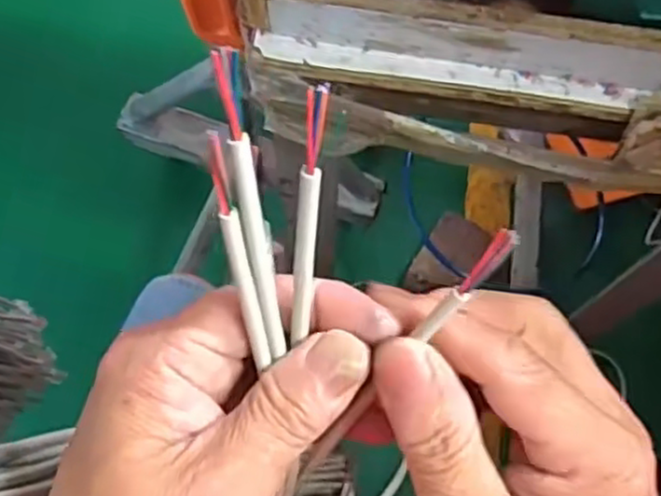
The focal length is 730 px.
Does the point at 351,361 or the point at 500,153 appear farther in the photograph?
the point at 500,153

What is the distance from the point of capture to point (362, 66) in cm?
34.1

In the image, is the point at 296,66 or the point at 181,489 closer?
the point at 181,489

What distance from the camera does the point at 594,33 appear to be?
1.016 feet

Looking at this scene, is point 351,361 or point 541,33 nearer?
point 351,361

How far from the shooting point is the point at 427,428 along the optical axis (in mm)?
217

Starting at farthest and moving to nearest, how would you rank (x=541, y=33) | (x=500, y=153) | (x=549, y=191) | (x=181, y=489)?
(x=549, y=191)
(x=500, y=153)
(x=541, y=33)
(x=181, y=489)

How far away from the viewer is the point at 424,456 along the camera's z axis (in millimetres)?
217

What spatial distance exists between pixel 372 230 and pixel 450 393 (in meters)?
0.85

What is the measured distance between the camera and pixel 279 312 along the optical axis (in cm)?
22.3

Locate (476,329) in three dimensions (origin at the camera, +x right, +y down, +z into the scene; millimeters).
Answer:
(43, 24, 220)

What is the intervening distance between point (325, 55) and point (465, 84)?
67mm

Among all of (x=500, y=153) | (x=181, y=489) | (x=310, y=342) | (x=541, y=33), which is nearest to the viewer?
(x=181, y=489)

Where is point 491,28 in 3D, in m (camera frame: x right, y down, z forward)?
(0.070, -0.096, 0.314)

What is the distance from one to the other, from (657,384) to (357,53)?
0.88 meters

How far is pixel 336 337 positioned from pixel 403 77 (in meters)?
0.16

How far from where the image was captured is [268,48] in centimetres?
34.5

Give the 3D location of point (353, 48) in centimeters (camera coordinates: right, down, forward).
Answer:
(1.1, -9.5, 34.1)

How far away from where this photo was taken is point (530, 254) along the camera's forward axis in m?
0.92

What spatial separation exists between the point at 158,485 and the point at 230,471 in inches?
0.78

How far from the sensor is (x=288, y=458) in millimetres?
214

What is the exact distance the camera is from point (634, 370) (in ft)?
3.60

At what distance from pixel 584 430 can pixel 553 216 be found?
3.160ft
